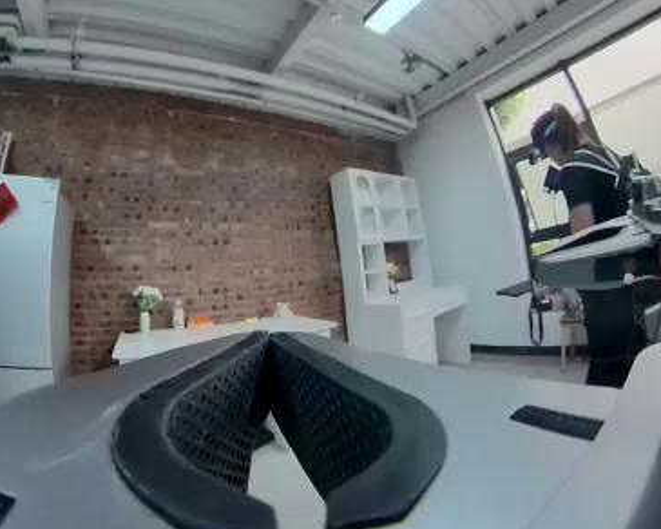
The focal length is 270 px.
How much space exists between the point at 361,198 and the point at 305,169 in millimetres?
567

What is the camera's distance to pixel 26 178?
2.195ft

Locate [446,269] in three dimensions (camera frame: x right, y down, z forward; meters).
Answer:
(1.241, 0.075, 3.000)

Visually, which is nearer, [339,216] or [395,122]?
[339,216]

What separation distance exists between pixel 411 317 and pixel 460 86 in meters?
2.338

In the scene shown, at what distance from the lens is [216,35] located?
1471mm

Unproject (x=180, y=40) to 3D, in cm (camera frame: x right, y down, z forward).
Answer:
(-109.0, -169.6, 142.3)

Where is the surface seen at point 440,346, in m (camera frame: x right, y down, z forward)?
(1.062, 0.802, 2.694)

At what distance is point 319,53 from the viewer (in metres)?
1.920

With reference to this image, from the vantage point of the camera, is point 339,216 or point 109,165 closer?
point 109,165

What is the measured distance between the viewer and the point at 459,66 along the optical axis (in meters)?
2.371

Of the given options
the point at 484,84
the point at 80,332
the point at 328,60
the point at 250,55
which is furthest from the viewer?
the point at 484,84

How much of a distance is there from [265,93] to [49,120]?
165.2 cm

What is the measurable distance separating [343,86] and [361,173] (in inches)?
39.41

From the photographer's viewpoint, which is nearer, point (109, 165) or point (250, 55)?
point (109, 165)

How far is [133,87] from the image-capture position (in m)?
1.403

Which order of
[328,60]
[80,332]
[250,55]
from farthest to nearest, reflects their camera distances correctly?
[328,60], [250,55], [80,332]

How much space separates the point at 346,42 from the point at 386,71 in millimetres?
645

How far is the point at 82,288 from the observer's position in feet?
4.120

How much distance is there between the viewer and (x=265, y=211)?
2091 millimetres

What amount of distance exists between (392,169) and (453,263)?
126.4 centimetres

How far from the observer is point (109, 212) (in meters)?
1.356

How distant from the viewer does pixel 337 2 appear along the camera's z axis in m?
1.268
